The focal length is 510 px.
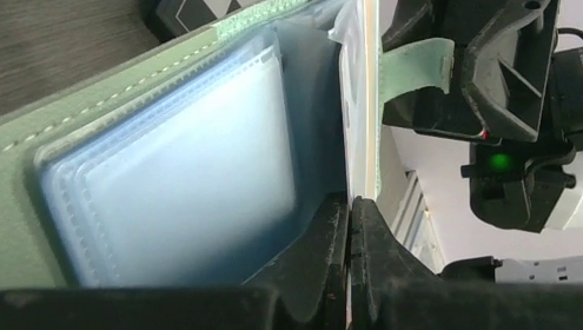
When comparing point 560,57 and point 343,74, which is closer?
point 343,74

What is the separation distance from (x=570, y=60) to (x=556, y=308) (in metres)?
0.33

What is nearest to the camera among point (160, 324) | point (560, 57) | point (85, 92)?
point (160, 324)

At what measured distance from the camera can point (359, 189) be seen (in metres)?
0.15

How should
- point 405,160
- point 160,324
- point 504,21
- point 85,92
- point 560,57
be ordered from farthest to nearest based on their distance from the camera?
point 405,160 → point 560,57 → point 504,21 → point 85,92 → point 160,324

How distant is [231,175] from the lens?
115mm

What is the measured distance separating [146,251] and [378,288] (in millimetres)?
45

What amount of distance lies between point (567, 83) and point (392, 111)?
5.57 inches

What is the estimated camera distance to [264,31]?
0.399 ft

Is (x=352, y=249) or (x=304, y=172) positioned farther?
(x=304, y=172)

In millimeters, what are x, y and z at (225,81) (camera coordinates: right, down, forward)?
(-14, -18, 110)

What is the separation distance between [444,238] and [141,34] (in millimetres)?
678

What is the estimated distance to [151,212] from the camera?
97mm

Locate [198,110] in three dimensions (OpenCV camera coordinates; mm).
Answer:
(-18, -11, 104)

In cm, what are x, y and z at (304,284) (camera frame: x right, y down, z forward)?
(0.2, 1.9, 8.1)

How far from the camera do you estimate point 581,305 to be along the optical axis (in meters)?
0.03

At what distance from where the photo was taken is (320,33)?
123 millimetres

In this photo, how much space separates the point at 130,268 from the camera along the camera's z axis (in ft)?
0.31

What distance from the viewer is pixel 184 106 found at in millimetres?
101

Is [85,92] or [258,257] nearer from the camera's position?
[85,92]

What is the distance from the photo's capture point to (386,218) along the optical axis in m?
0.69

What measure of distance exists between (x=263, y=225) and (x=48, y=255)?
53 mm

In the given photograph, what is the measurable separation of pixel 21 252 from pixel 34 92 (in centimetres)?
21.7
